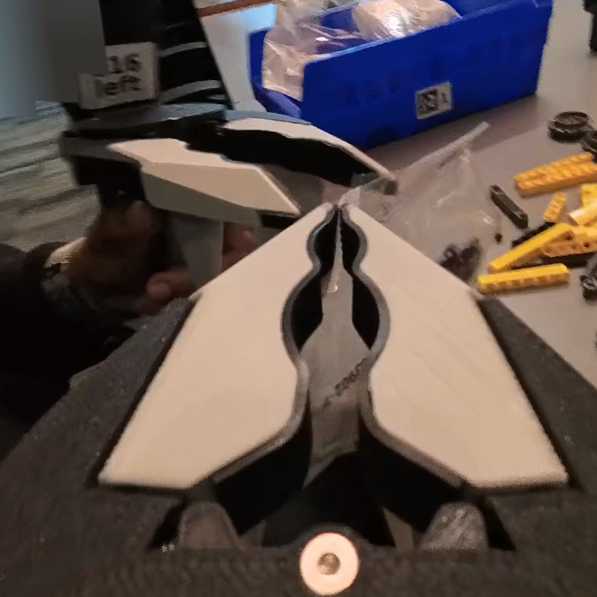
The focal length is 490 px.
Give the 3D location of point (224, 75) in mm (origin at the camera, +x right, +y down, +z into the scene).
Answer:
(-139, -438, 928)

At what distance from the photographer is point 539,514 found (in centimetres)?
6.1

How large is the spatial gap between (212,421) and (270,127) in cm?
16.5

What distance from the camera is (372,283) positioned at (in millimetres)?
101

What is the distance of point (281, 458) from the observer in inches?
2.83

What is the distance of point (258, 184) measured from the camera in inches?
6.00

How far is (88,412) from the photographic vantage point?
3.09 inches

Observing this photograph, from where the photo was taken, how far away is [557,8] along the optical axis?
78.0 cm

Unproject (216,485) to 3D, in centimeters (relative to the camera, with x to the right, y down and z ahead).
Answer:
(-1.0, 2.4, 6.8)

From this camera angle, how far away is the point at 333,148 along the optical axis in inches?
7.03

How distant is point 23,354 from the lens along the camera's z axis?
0.314 metres

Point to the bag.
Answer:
(441,196)
